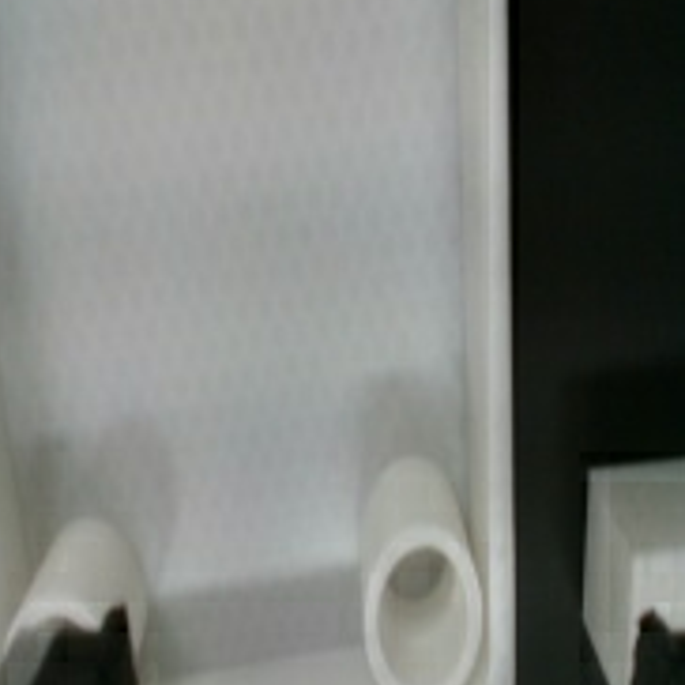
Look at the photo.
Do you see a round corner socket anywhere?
yes
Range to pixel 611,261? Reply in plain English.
18.0 centimetres from the camera.
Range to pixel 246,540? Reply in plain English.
About 18.9 centimetres from the camera.
